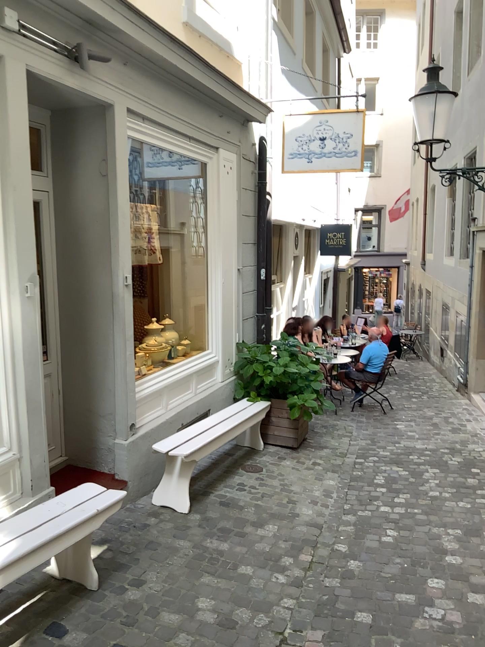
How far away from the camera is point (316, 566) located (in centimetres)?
315

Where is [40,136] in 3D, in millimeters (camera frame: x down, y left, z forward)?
(-1249, 1371, 3646)

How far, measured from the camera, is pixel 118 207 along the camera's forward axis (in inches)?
142

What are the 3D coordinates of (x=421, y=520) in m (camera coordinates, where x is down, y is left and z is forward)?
(1.40, -1.26, 3.81)

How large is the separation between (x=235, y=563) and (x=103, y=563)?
0.74 metres

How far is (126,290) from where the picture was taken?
3744mm

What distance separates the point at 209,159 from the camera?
4969 mm

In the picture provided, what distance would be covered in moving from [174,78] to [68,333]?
2134 mm

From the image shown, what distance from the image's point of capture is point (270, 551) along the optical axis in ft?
10.9

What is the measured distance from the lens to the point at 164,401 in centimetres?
437

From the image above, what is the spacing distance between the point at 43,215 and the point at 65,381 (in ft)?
3.94

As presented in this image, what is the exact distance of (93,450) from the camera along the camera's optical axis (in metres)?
3.91

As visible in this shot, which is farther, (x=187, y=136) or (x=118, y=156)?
(x=187, y=136)

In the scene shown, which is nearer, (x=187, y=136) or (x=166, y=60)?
(x=166, y=60)

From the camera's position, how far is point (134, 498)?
384cm

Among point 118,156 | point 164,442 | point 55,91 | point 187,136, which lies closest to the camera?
point 55,91

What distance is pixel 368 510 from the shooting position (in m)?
3.99

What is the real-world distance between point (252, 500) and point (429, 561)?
1.34 m

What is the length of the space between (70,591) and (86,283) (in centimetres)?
195

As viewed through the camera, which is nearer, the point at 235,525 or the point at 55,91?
the point at 55,91

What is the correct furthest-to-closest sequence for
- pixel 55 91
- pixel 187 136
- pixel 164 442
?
pixel 187 136, pixel 164 442, pixel 55 91

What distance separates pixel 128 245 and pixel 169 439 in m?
1.64

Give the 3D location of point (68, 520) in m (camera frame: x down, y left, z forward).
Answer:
(0.93, 0.82, 2.51)
